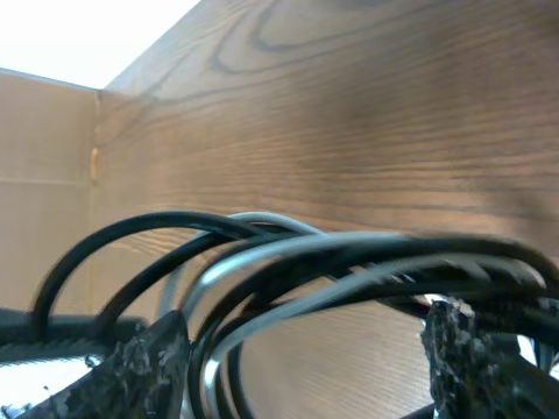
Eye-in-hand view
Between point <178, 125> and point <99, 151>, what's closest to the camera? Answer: That would be point <178, 125>.
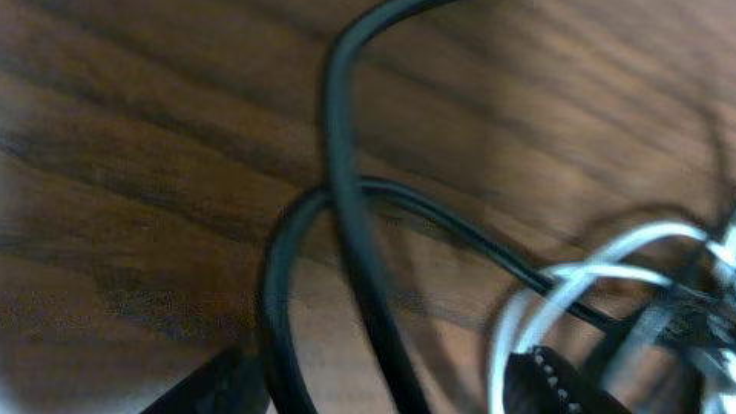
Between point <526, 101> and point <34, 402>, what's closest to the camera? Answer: That would be point <34, 402>.
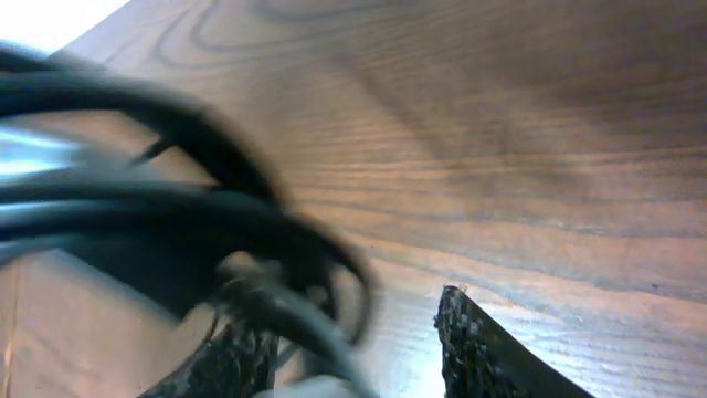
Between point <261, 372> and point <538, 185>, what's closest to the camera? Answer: That would be point <261, 372>.
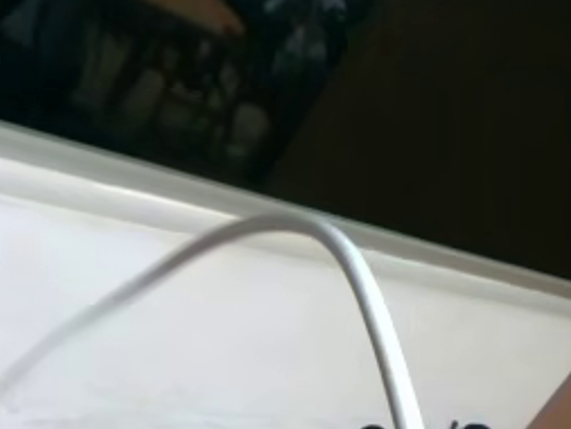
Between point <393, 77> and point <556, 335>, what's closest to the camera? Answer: That would be point <393, 77>.
